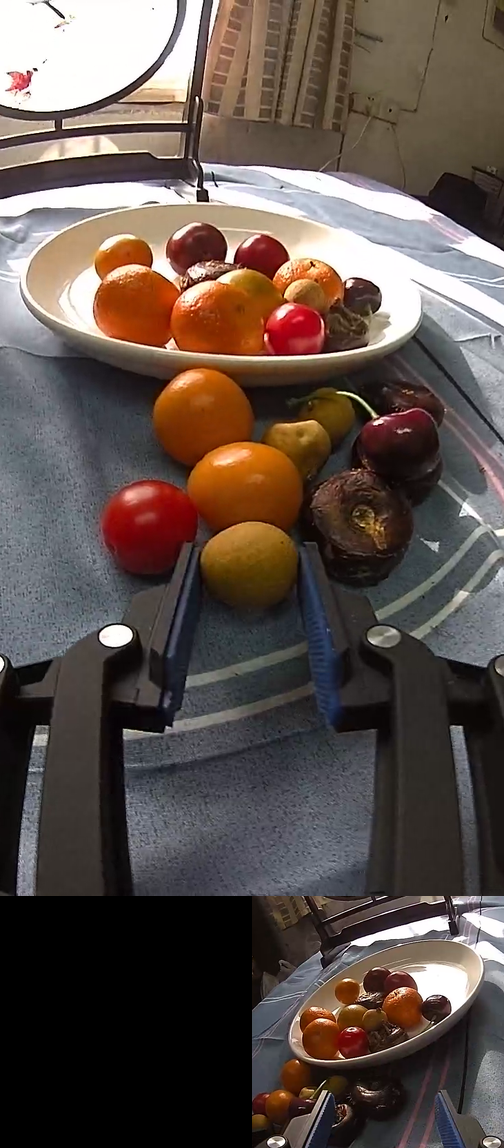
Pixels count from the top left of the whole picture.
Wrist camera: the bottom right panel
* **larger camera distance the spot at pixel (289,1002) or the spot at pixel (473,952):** The spot at pixel (289,1002).
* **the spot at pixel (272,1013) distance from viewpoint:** 0.485 m.
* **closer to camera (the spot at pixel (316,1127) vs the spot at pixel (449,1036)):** The spot at pixel (316,1127).
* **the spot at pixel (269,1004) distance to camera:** 0.530 m.
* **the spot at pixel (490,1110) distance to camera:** 0.139 m.
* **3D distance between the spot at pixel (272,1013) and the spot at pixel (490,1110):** 0.465 m.
